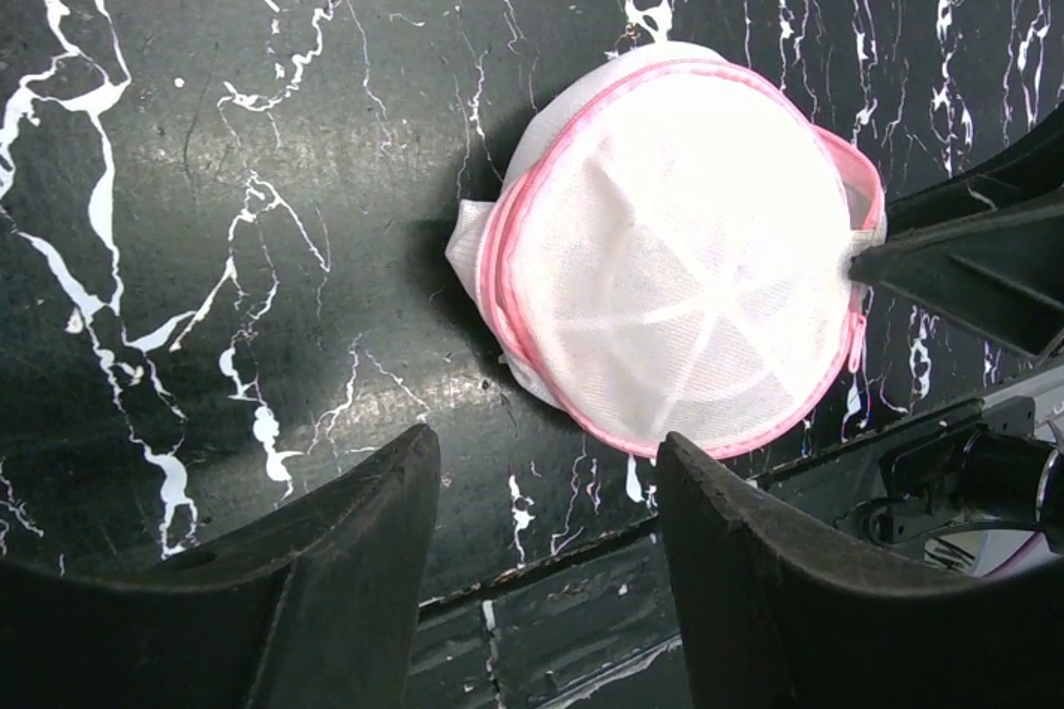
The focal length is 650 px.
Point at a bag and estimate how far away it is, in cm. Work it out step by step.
Position in the image: (648, 262)
Endpoints: (556, 406), (803, 117)
Apparent size = √((803 - 556)² + (406 - 117)²) = 380 px
Physical size ≈ 14.6 cm
Depth = focal length × physical size / apparent size = 650 × 14.6 / 380 = 25.0 cm
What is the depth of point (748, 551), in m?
0.081
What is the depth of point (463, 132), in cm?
25.8
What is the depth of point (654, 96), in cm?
21.7
